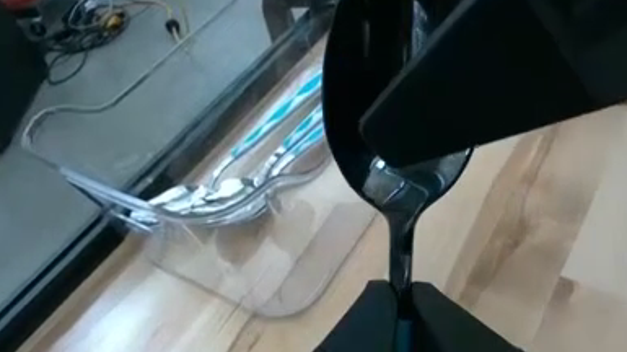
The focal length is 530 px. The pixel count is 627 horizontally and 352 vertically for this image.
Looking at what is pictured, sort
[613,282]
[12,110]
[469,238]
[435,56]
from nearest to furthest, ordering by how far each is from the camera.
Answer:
[435,56] → [613,282] → [469,238] → [12,110]

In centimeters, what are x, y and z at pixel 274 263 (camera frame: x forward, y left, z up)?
(32.7, 2.4, -5.4)

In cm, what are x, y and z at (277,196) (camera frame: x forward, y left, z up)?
(36.8, 2.4, -1.5)

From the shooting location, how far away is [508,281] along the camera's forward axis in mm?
275

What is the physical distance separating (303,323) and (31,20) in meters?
3.04

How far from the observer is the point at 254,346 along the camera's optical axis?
290 millimetres

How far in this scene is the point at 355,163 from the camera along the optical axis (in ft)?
0.38

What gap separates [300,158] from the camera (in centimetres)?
37.8

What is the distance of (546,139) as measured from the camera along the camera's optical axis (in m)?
0.34

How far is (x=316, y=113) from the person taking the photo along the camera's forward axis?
39.6cm

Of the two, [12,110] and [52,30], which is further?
[52,30]

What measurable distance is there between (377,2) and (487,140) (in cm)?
4.0

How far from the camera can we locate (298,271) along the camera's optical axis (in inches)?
12.53

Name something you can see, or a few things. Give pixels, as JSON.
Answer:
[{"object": "teal-handled spoon", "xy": [388, 69]}]

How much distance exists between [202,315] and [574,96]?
273 millimetres

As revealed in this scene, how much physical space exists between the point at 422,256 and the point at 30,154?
218.2cm

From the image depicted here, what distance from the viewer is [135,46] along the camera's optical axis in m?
2.56

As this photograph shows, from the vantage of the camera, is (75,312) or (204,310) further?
(75,312)
